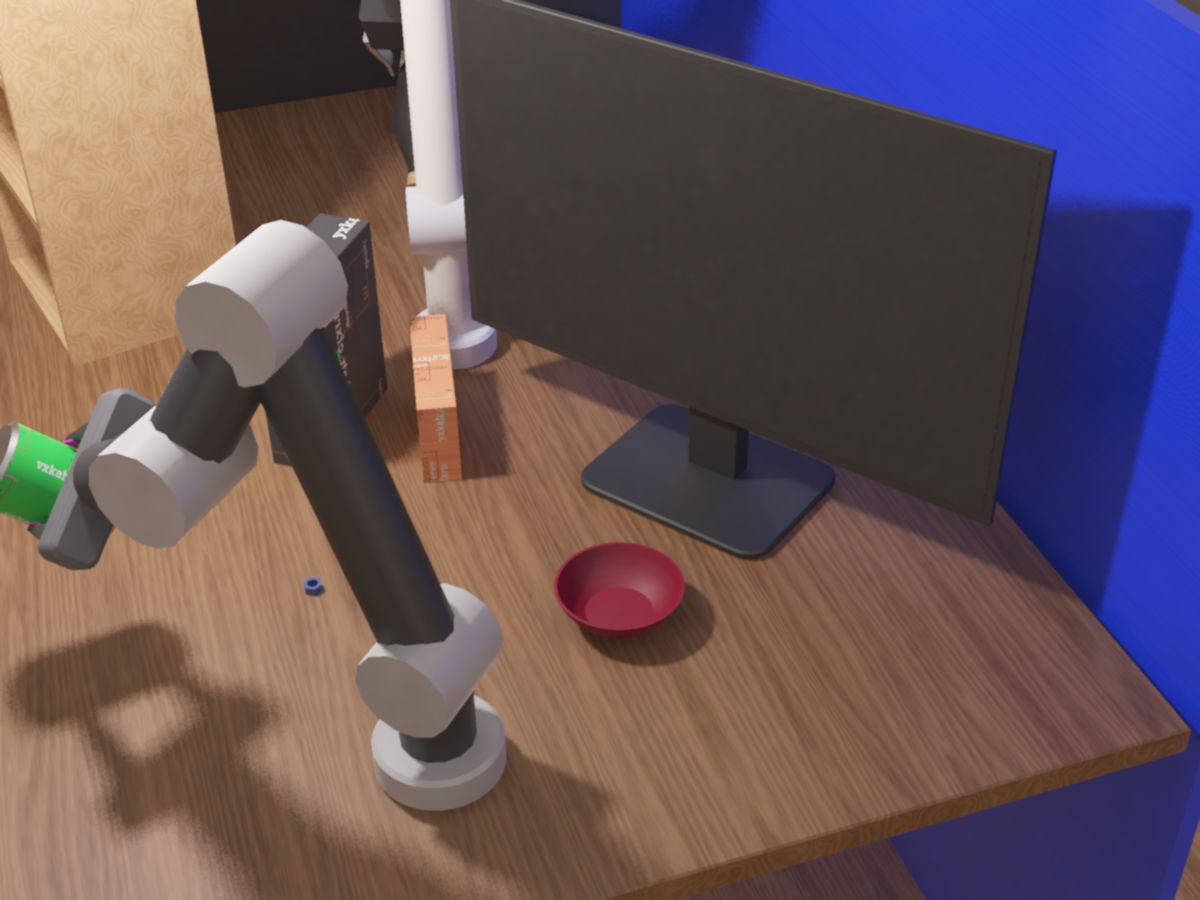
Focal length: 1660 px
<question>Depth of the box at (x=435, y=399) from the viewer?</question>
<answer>1.64 meters</answer>
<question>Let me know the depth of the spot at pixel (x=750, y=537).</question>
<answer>1.60 meters</answer>
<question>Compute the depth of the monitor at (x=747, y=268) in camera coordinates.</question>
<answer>1.50 meters</answer>
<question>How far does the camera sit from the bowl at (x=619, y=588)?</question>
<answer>1.55 meters</answer>
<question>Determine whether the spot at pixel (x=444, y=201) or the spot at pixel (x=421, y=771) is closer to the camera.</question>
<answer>the spot at pixel (x=421, y=771)</answer>
